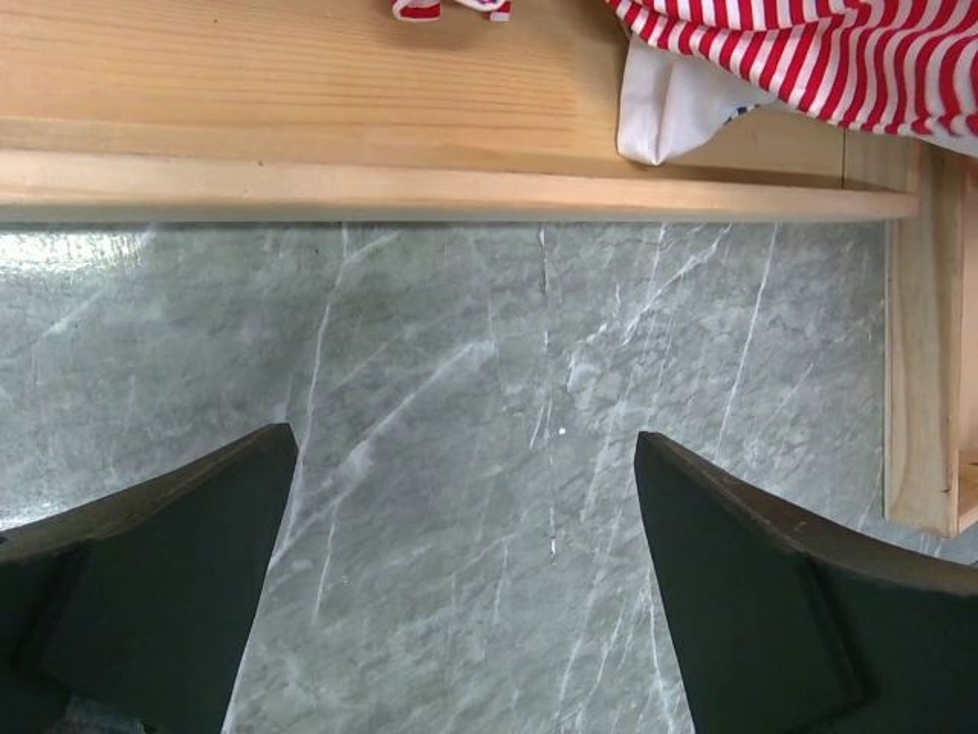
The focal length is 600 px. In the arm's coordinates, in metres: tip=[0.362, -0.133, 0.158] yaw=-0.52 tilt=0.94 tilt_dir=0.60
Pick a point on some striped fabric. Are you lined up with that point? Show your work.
Striped fabric: pixel (864, 64)
Where the gripper would land if lowered straight down: (313, 390)
Gap right in the picture ≈ 0.197 m
Gap up in the picture ≈ 0.141 m
Picture right, in the arm's axes = (cos(yaw), sin(yaw)) = (cos(-0.52), sin(-0.52)) = (0.868, -0.497)
Picture up, in the arm's axes = (-sin(yaw), cos(yaw)) = (0.497, 0.868)
Move = gap right · picture right + gap up · picture up = 0.197 · (0.868, -0.497) + 0.141 · (0.497, 0.868) = (0.241, 0.024) m
Target = tip + move = (0.362, -0.133) + (0.241, 0.024) = (0.603, -0.109) m
Length of the move = √(0.241² + 0.024²) = 0.242 m
Lined up (within 0.02 m)? 0.242 ≥ 0.02, so no
